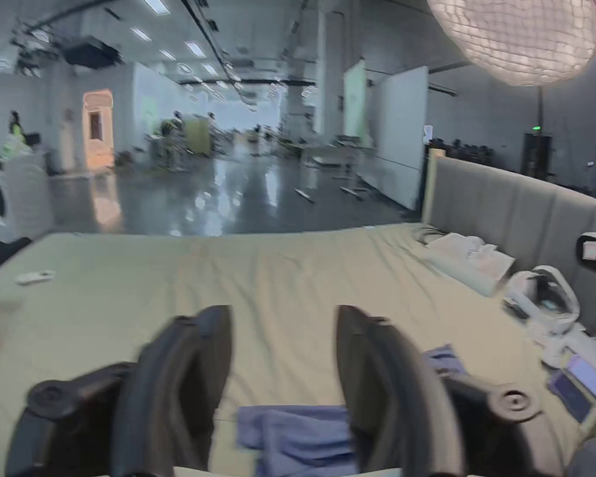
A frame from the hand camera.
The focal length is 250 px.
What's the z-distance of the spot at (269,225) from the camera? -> 8.3 feet
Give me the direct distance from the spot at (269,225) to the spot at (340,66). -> 16.3 feet
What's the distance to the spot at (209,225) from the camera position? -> 8.1 feet
